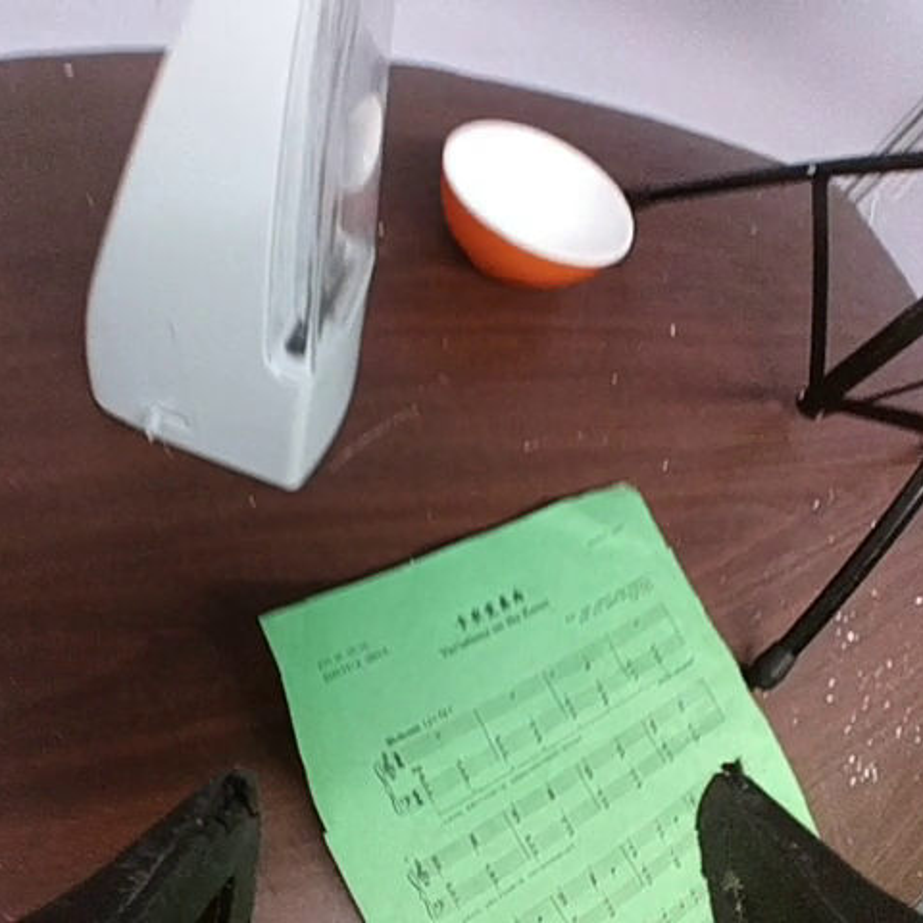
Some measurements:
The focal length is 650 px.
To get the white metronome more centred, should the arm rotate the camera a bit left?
yes
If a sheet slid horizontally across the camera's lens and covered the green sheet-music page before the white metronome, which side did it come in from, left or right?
right
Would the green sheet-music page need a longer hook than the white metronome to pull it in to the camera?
yes
